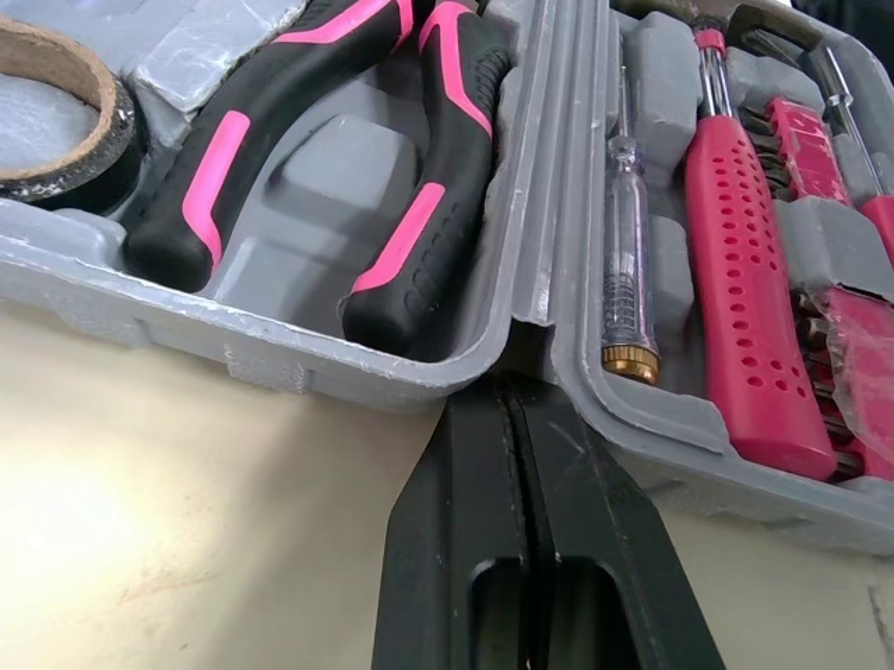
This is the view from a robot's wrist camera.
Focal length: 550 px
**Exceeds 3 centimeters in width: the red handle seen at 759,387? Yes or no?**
No

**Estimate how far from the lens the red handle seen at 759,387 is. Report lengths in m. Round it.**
It's about 0.10 meters away.

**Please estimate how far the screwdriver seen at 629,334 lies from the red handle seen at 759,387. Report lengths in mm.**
Around 25 millimeters, point to point.

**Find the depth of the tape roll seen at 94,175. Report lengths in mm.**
84 millimeters or so.

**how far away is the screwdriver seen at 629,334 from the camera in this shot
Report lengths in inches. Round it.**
The camera is 4 inches from the screwdriver seen at 629,334.

